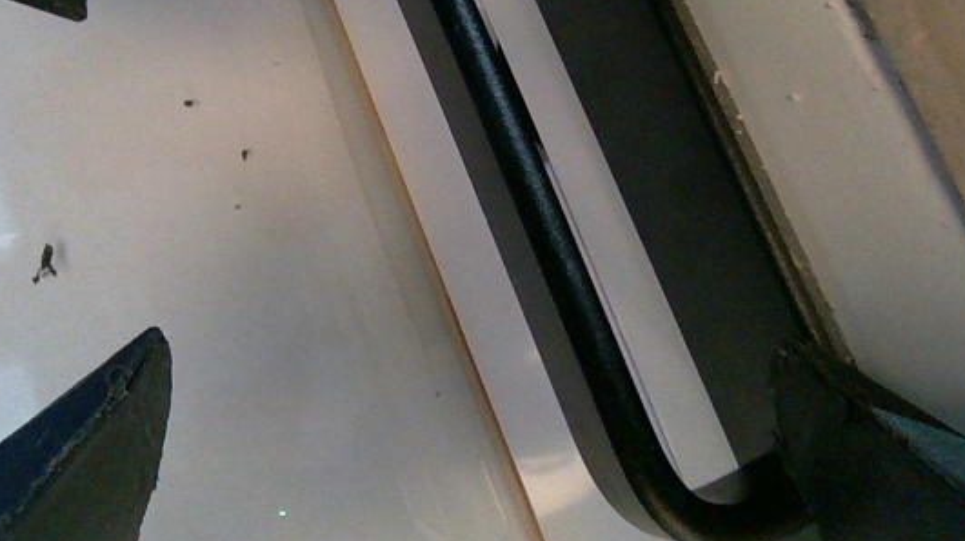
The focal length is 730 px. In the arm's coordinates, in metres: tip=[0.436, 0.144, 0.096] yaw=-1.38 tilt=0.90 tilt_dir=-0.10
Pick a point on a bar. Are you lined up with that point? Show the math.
Bar: pixel (517, 151)
Going straight down, the gripper lands at: (261, 399)
Gap right in the image ≈ 0.005 m
Gap up in the image ≈ 0.028 m
Image right, in the arm's axes = (cos(yaw), sin(yaw)) = (cos(-1.38), sin(-1.38)) = (0.190, -0.982)
Image up, in the arm's axes = (-sin(yaw), cos(yaw)) = (0.982, 0.190)
Move = gap right * image right + gap up * image up = 0.005 * (0.190, -0.982) + 0.028 * (0.982, 0.190) = (0.028, 0.000) m
Target = tip + move = (0.436, 0.144) + (0.028, 0.000) = (0.464, 0.144) m
Distance to move = sqrt(0.028^2 + 0.000^2) = 0.028 m
Lined up (within 0.02 m)? 0.028 >= 0.02, so no
